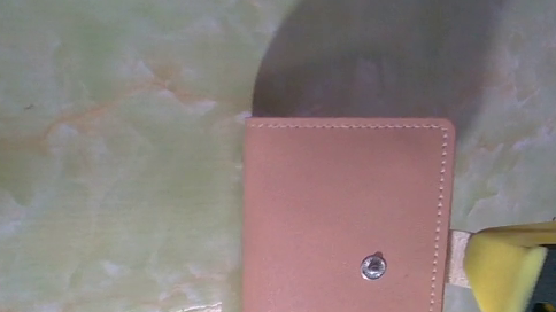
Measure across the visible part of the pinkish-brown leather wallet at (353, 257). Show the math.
True span: about 7.2 cm
Endpoints: (244, 255), (445, 259)
Span in pixels = sqrt((445 - 244)^2 + (259 - 255)^2) = 201 px
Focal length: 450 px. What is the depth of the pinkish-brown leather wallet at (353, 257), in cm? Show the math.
Distance from the camera = focal length * true span / span in pixels = 450 * 7.2 / 201 = 16.1 cm
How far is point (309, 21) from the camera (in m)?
0.176
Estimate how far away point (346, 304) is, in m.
0.163
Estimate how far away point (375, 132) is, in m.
0.153
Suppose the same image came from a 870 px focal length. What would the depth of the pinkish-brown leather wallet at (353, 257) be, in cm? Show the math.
Distance from the camera = focal length * true span / span in pixels = 870 * 7.2 / 201 = 31.2 cm
